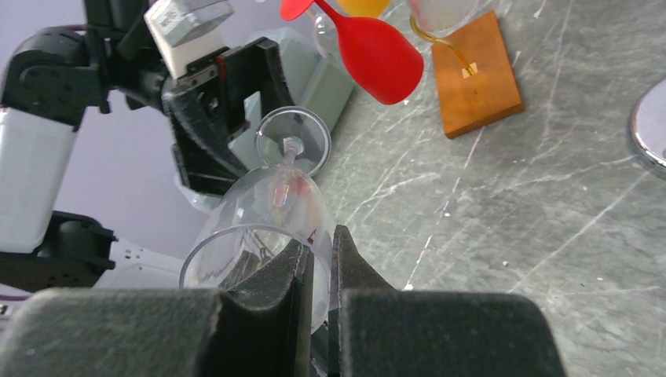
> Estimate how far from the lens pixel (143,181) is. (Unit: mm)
Approximately 754 mm.
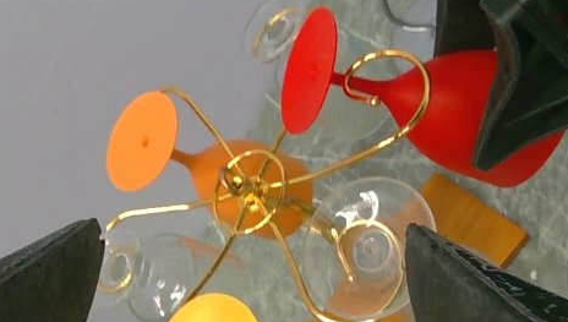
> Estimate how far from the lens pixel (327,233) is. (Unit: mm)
Approximately 267 mm.
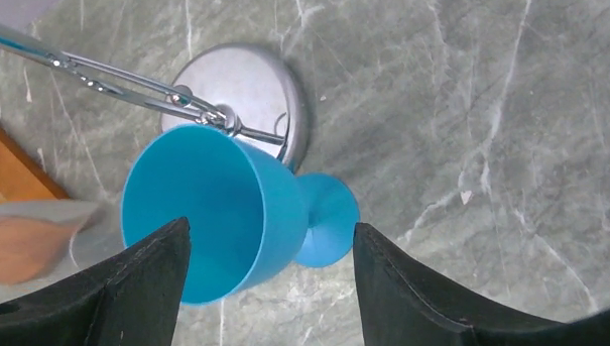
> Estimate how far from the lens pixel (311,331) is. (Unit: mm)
Approximately 346 mm.
